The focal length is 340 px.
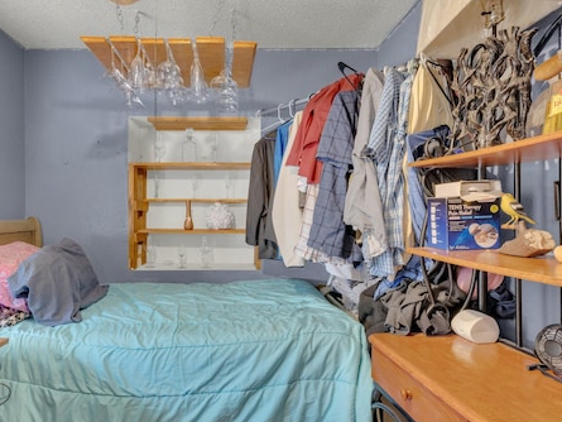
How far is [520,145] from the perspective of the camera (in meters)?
1.05

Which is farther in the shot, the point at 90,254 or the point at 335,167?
the point at 90,254

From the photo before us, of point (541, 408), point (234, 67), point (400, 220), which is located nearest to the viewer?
point (541, 408)

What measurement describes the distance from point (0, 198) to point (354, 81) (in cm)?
256

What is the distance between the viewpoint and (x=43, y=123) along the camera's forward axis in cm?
262

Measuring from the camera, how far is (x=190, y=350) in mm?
1491

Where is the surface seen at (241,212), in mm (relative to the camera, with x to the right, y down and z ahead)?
(-354, 17, 2950)

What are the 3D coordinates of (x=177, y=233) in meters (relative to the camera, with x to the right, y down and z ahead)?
(-0.87, 0.18, 2.75)

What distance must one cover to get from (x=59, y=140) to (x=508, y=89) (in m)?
2.95

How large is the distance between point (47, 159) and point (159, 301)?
5.56 ft

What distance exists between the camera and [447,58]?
1.61 metres

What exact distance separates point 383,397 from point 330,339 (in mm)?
303

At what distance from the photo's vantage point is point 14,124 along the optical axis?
2.45m

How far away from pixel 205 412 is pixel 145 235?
173 centimetres

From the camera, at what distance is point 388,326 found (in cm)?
149

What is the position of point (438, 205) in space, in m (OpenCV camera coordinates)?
(0.57, -0.02, 1.36)

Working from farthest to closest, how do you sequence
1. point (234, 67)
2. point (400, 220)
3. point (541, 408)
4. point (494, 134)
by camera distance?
1. point (234, 67)
2. point (400, 220)
3. point (494, 134)
4. point (541, 408)

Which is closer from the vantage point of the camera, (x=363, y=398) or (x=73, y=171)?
(x=363, y=398)

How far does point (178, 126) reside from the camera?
277 cm

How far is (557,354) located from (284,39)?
2.51 metres

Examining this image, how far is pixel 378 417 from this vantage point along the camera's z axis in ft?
4.83

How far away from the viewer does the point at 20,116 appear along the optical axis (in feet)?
8.31

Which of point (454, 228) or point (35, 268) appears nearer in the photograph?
point (454, 228)
